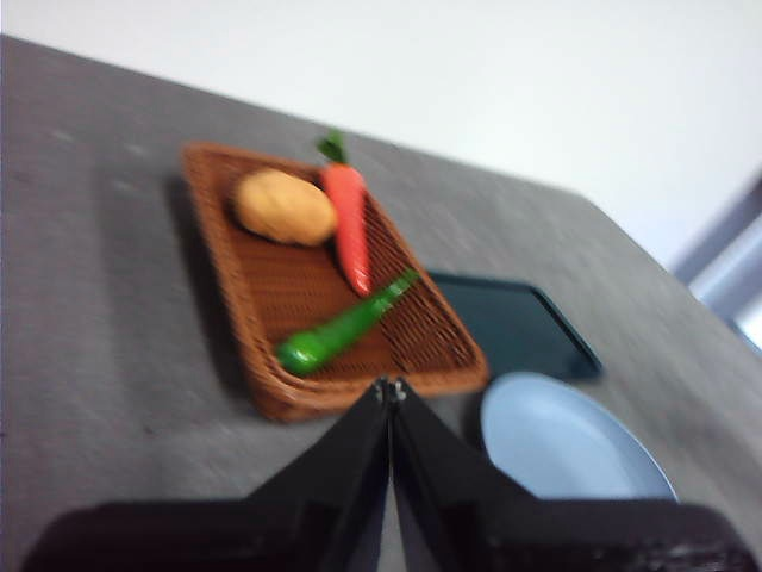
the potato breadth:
6.0 cm.
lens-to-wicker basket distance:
32.1 cm.
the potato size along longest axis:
9.6 cm.
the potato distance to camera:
47.3 cm.
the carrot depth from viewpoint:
51.4 cm.
